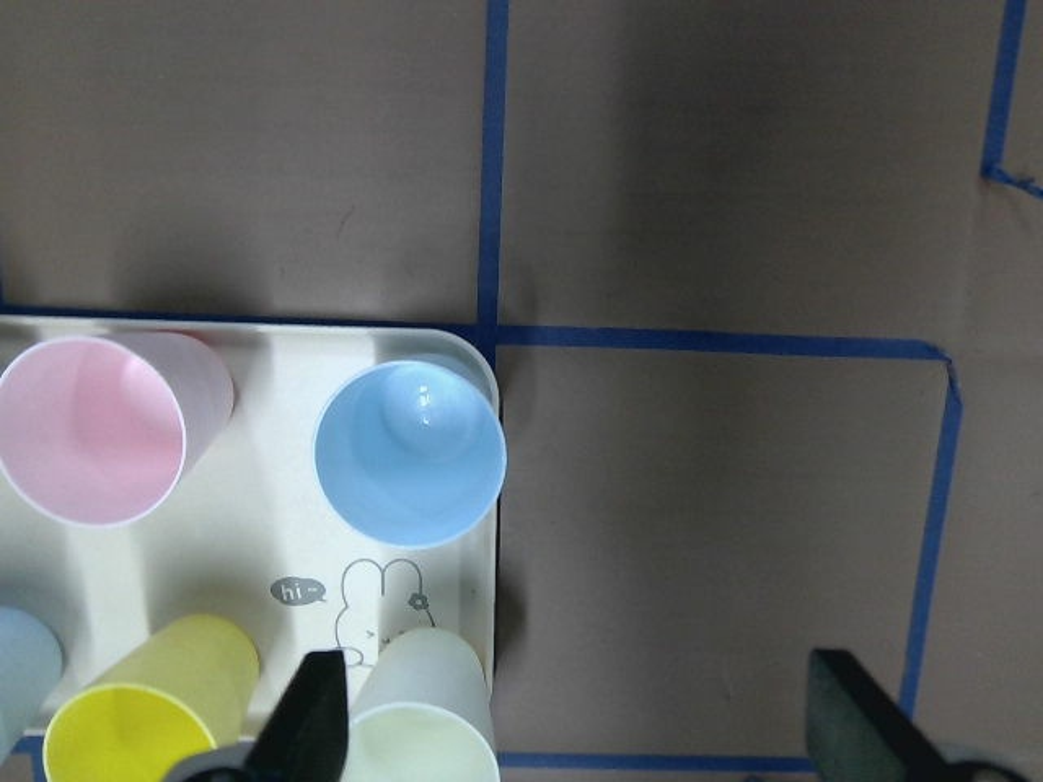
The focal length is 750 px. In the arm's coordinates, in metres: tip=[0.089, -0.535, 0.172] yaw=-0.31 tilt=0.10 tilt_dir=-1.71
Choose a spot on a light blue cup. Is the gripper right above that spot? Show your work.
Light blue cup: pixel (411, 448)
Where the gripper would land: (545, 434)
Gap right in the image ≈ -0.064 m
Gap up in the image ≈ -0.008 m
Image right, in the arm's axes = (cos(yaw), sin(yaw)) = (cos(-0.31), sin(-0.31)) = (0.952, -0.305)
Image up, in the arm's axes = (-sin(yaw), cos(yaw)) = (0.305, 0.952)
Move = gap right × image right + gap up × image up = -0.064 × (0.952, -0.305) + (-0.008) × (0.305, 0.952) = (-0.063, 0.012) m
Goal = tip + move = (0.089, -0.535) + (-0.063, 0.012) = (0.026, -0.523) m
Length of the move = √((-0.063)² + 0.012²) = 0.064 m
Lined up (within 0.02 m)? 0.064 ≥ 0.02, so no
